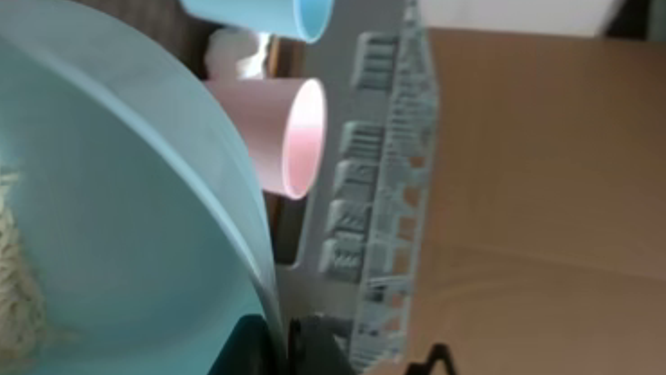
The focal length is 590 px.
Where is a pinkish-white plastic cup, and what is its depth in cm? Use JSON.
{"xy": [274, 107], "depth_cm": 34.2}
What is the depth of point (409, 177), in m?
0.985
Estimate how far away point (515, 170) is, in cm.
104.4
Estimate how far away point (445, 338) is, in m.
1.028
